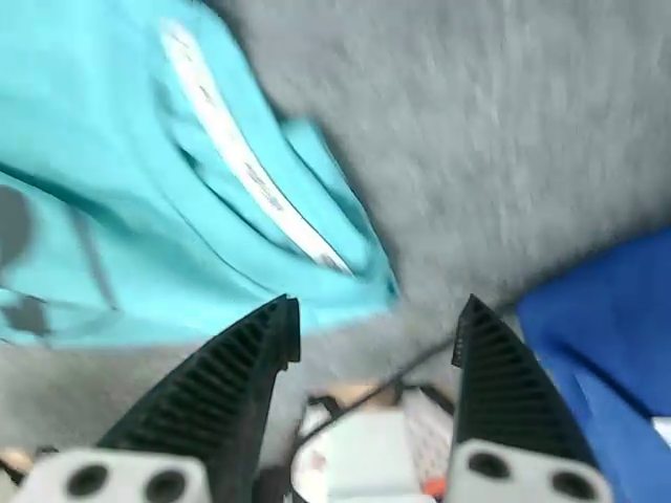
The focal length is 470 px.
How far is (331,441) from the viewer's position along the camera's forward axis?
25.1 centimetres

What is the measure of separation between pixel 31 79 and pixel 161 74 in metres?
0.051

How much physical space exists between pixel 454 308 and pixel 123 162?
0.543 feet

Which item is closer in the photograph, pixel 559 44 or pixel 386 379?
pixel 559 44

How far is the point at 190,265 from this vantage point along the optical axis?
0.747 feet

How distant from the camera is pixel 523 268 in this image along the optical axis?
221 mm

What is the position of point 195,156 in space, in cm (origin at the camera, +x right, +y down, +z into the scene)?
(-5.6, -3.7, 19.7)

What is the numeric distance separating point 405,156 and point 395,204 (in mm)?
22

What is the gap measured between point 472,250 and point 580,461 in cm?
14.5

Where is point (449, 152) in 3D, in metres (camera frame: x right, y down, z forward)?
(0.048, -0.037, 0.192)

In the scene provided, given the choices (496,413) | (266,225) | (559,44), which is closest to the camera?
(496,413)

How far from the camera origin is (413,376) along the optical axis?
26.0 cm

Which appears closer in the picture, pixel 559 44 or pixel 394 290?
pixel 559 44

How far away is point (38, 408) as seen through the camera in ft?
0.950

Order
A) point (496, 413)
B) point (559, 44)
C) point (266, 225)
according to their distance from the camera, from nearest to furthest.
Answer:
point (496, 413), point (559, 44), point (266, 225)

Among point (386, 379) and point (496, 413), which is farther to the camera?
point (386, 379)

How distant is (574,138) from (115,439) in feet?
0.606

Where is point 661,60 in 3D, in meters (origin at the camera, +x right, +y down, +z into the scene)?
(0.119, -0.066, 0.170)

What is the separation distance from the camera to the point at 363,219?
0.207 m

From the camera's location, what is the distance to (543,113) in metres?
0.182

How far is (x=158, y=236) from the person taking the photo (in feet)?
0.721

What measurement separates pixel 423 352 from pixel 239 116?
0.151 meters

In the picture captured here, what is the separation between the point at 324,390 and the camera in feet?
0.881
